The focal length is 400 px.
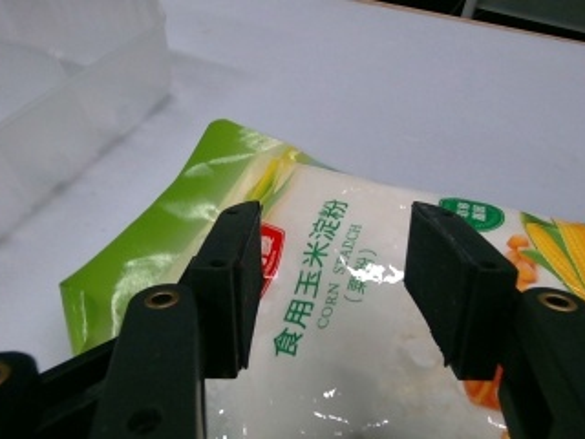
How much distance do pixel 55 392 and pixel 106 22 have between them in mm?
285

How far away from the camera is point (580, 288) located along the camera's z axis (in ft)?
0.495

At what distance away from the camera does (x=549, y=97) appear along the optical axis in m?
0.286

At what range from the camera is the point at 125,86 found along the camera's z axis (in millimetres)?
234

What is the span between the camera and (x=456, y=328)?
77mm

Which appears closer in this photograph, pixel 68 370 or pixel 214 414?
pixel 68 370

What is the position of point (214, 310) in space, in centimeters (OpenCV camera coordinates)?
(-1.5, 1.7, 7.5)

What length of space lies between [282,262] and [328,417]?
61 millimetres

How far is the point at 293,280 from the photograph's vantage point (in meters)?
0.157

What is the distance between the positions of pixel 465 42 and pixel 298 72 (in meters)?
0.153

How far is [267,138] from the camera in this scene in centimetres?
21.9

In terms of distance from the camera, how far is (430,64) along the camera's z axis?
0.312 metres

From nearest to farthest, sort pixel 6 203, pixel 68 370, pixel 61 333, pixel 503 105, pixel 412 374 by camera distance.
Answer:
1. pixel 68 370
2. pixel 412 374
3. pixel 61 333
4. pixel 6 203
5. pixel 503 105

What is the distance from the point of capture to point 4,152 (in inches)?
7.10

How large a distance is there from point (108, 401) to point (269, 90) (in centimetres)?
26.2

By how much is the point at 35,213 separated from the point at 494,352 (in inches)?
8.72

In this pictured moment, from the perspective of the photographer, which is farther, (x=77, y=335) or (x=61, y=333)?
(x=61, y=333)

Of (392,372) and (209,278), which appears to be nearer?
(209,278)

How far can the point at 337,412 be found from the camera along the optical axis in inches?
4.96

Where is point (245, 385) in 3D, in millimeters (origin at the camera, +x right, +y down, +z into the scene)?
(-16, 57, 137)

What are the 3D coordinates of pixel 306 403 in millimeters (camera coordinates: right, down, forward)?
(5, 60, 129)

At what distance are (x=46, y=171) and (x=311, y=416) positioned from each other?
18.0 centimetres

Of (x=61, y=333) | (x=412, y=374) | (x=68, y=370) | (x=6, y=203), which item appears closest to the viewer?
(x=68, y=370)
